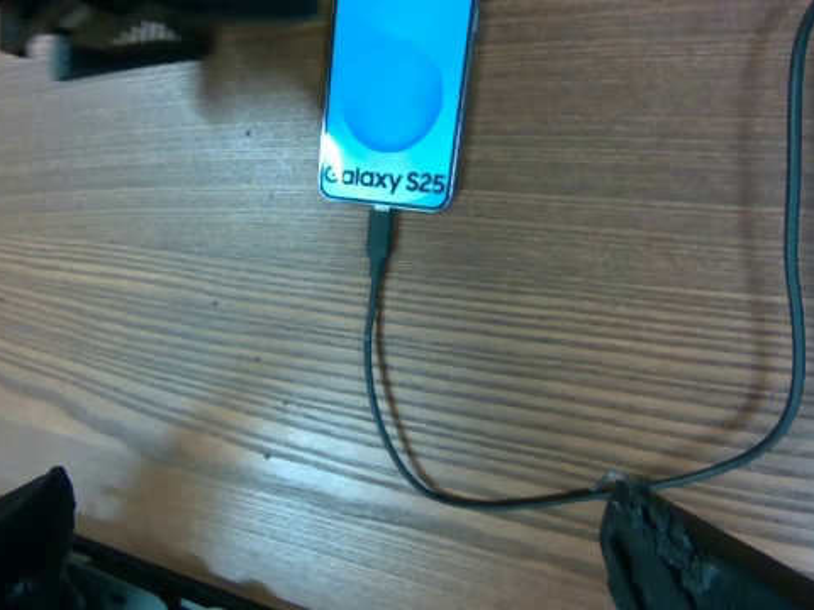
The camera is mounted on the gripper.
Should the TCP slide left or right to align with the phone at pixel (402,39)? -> Right, judging by the image.
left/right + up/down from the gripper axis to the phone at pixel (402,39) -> You'd move 2.8 centimeters right and 7.7 centimeters up.
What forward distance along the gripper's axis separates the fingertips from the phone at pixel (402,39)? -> About 21.0 centimeters.
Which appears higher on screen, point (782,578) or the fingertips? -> In the picture, the fingertips appear higher than point (782,578).
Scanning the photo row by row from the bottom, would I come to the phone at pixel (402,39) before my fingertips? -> No.
